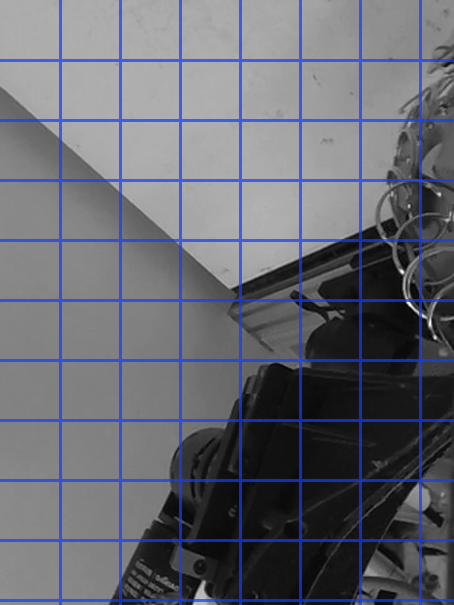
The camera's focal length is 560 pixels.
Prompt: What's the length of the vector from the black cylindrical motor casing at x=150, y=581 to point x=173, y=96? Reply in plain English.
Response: They're about 408mm apart.

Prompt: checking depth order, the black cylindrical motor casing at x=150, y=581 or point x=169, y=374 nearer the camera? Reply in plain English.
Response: I'd say the black cylindrical motor casing at x=150, y=581.

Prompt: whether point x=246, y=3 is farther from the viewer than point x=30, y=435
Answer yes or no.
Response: No.

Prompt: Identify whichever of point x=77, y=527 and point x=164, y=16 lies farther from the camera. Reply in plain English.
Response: Point x=77, y=527 is deeper.

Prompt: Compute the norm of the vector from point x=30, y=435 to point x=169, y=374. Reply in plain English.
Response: They're about 206mm apart.

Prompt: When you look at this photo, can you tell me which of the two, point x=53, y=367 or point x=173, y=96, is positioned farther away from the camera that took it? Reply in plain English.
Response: Point x=53, y=367, by depth.

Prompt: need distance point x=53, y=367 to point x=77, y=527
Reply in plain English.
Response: It's about 195mm.

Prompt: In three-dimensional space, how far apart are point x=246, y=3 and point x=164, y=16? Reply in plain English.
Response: Around 74mm, point to point.

